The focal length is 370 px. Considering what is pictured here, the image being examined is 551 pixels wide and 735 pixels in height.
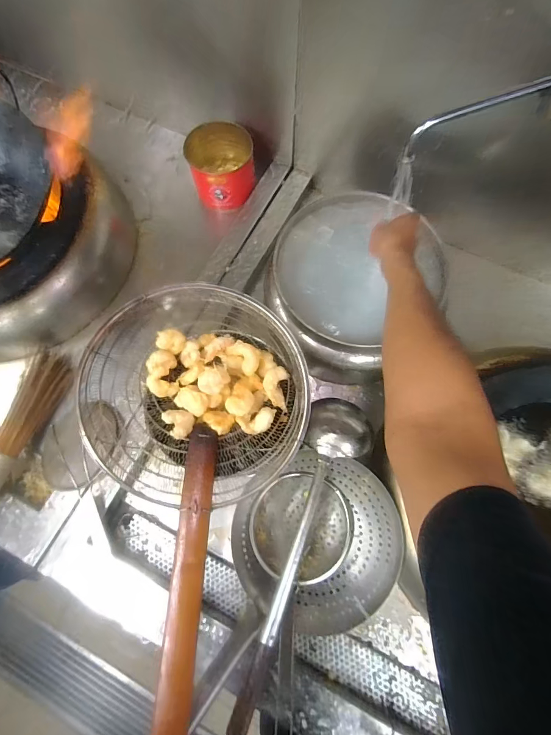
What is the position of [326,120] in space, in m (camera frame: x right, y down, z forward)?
(0.111, -0.539, 0.800)

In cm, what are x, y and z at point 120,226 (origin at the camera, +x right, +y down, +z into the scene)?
(-34.2, -31.2, 80.9)

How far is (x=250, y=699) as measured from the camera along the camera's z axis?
20.67 inches

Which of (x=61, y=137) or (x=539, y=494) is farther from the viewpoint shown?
(x=61, y=137)

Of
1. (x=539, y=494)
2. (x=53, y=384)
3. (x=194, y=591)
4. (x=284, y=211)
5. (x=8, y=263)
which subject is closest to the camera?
(x=194, y=591)

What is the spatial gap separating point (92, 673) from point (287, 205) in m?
1.593

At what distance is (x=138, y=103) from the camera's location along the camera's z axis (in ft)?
3.215

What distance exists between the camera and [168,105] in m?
0.958

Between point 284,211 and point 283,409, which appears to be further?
point 284,211

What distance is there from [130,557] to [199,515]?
27.1 cm

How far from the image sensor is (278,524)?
65.6cm

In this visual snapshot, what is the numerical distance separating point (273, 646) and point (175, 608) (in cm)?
18.3

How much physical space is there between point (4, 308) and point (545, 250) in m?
1.138

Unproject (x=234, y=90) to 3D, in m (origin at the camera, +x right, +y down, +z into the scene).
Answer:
(-0.099, -0.669, 0.884)

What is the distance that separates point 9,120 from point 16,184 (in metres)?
0.118

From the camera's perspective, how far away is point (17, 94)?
714mm

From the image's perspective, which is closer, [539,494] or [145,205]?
[539,494]

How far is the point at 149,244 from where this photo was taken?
34.00 inches

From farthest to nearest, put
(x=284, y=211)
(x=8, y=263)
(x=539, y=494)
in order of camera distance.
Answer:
(x=284, y=211)
(x=8, y=263)
(x=539, y=494)

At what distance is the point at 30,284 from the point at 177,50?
678 mm

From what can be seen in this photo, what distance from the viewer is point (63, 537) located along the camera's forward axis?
2.142ft

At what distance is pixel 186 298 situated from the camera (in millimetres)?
774

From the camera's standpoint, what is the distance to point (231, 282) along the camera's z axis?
813mm
